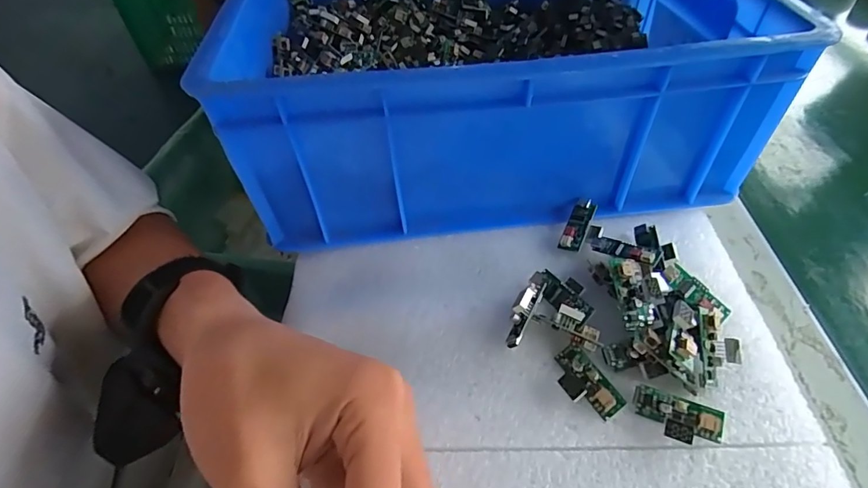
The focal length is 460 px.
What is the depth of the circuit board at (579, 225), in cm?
29.9
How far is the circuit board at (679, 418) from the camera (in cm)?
21.7
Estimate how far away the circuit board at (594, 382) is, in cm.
23.1
